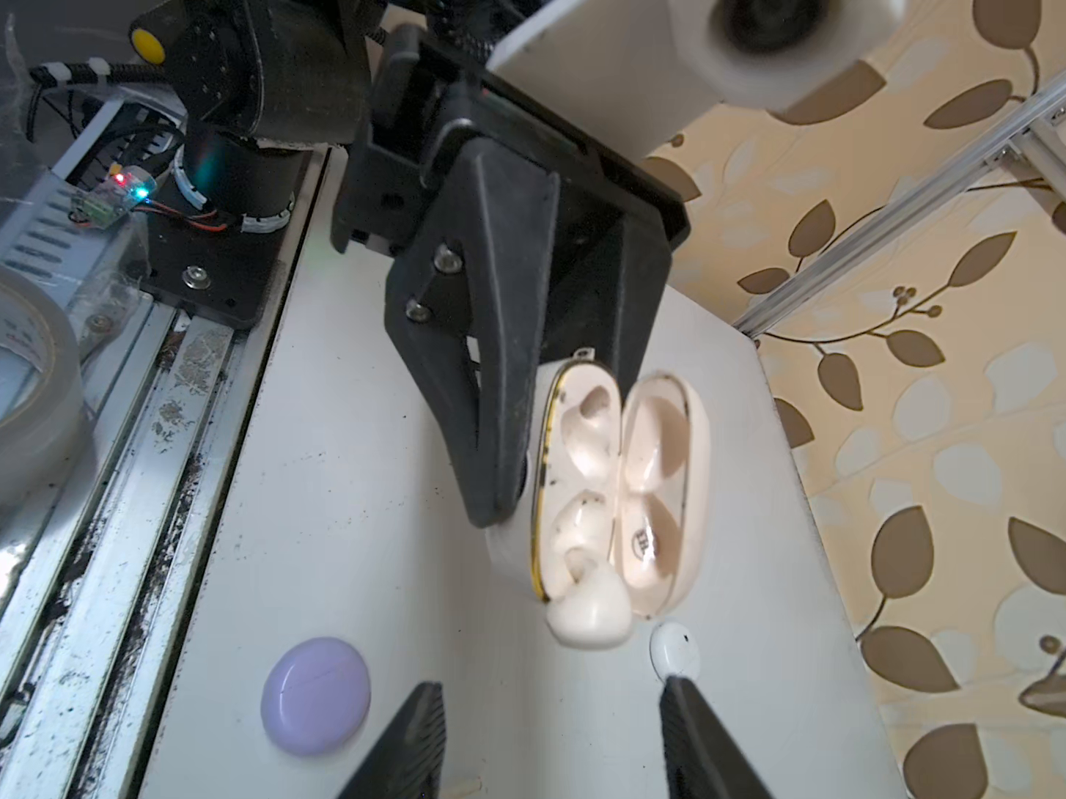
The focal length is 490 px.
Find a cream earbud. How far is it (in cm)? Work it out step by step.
Location: (589, 609)
Edge pixels: (546, 620), (628, 596)
Size in the image = √((628 - 546)² + (620 - 596)²) = 85 px
Physical size ≈ 1.8 cm
Depth = focal length × physical size / size in the image = 490 × 1.8 / 85 = 10.4 cm
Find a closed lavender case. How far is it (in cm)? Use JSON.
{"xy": [317, 697], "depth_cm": 23.9}
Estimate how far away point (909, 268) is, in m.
0.739
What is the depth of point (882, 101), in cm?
63.3
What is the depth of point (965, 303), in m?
0.667
